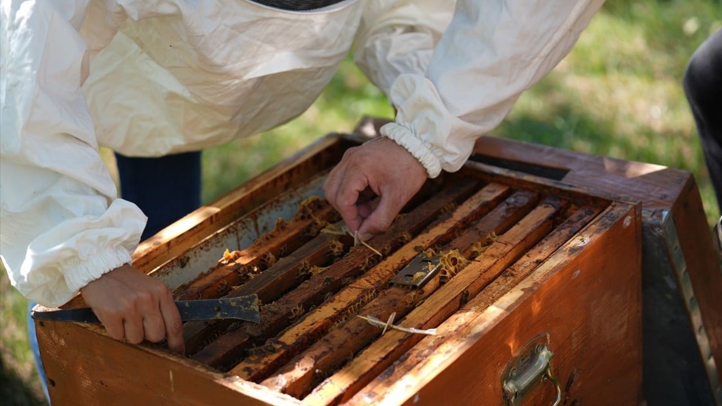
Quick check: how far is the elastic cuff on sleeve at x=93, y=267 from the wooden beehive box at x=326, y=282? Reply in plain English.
roughly 25 cm
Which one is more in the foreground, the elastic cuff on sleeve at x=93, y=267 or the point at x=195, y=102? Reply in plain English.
Going with the elastic cuff on sleeve at x=93, y=267.
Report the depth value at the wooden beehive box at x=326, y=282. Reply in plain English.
Maybe 129 cm.
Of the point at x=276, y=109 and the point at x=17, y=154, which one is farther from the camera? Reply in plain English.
The point at x=276, y=109 is the farther one.
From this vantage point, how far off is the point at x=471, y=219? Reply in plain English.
The point at x=471, y=219 sits about 141 cm away.
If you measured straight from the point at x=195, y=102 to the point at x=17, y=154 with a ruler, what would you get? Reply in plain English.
About 31 cm, straight-line.
